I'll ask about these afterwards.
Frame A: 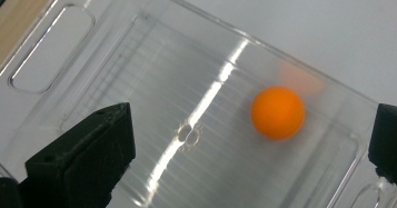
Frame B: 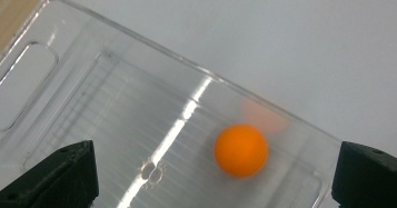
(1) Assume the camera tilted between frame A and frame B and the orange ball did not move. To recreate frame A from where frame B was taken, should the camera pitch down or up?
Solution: down
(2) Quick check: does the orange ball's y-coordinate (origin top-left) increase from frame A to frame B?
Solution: yes
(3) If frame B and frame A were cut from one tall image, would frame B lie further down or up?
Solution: up
